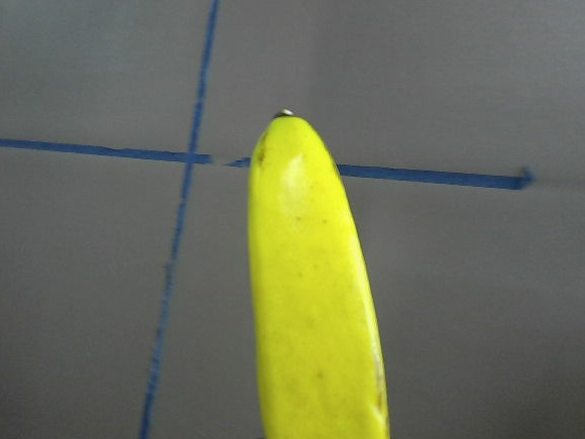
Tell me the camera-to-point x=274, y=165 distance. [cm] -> Depth: 15.2 centimetres.
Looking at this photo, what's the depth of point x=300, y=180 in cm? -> Estimated at 14.6 centimetres.
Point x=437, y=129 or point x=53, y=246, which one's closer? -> Point x=437, y=129 is in front.
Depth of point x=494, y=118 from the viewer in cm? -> About 38.2 centimetres.
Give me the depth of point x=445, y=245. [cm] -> 38.2 centimetres from the camera.
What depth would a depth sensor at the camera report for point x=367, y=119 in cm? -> Depth: 42.3 centimetres.
